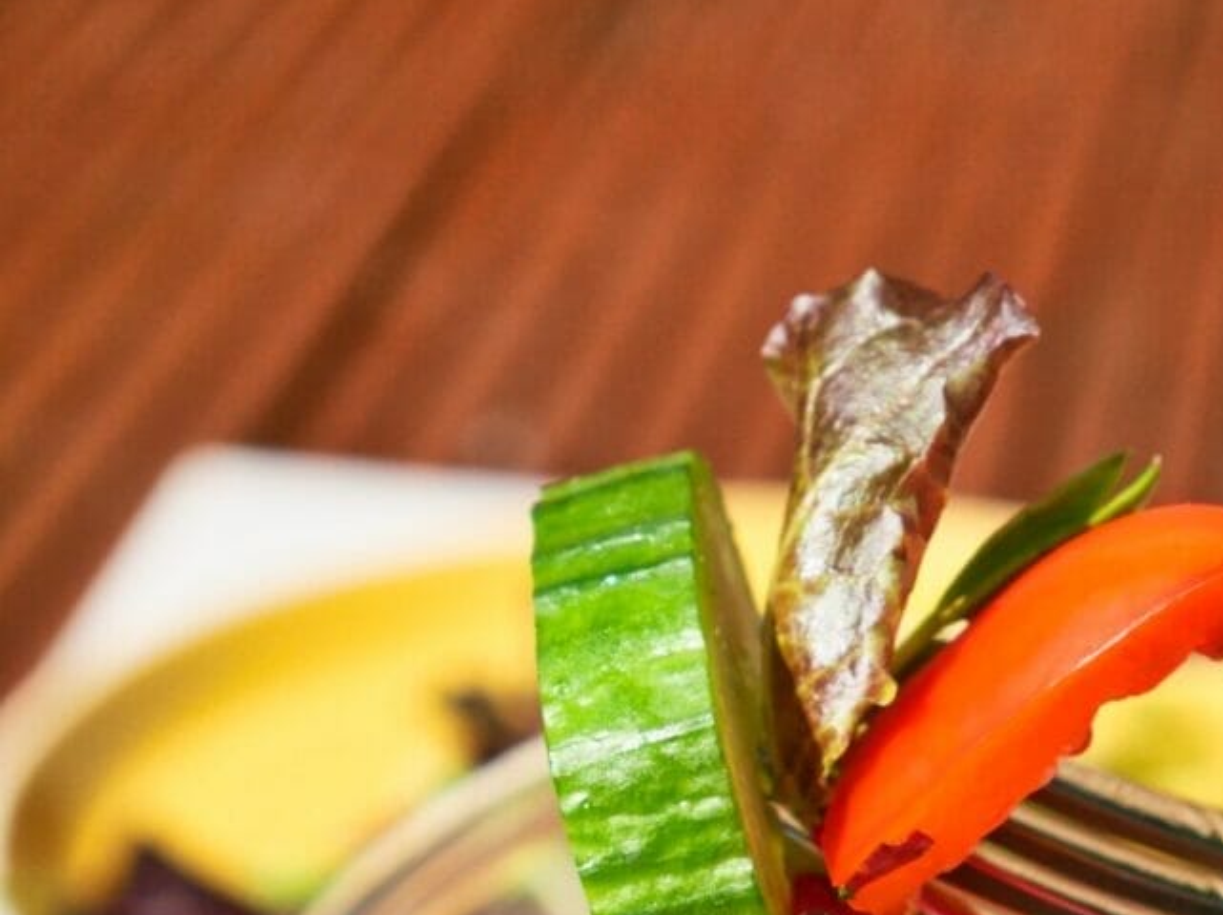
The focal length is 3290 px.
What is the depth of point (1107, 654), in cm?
19.9
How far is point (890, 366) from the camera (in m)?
0.22
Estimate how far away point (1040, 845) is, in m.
0.23
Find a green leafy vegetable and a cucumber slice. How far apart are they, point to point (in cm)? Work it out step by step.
Green leafy vegetable: pixel (867, 488), depth ≈ 20.9 cm
Cucumber slice: pixel (663, 765), depth ≈ 20.3 cm
Difference across the image ≈ 2.2 cm
Depth difference = 20.9 − 20.3 = 0.6 cm
Total distance = √(difference across the image² + depth difference²) = √(2.2² + 0.6²) = 2.3 cm
